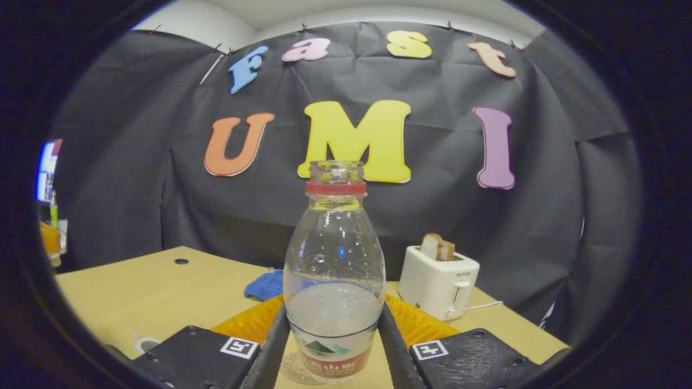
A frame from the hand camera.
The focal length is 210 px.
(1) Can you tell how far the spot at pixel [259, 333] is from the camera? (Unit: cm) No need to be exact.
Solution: 7
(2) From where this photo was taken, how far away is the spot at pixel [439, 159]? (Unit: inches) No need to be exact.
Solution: 21
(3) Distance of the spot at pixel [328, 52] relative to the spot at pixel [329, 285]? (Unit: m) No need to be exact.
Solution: 1.01
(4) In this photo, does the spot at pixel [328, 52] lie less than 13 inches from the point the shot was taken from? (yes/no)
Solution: No
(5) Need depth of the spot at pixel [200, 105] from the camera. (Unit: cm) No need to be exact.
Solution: 81
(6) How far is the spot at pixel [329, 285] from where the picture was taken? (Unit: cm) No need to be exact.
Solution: 9
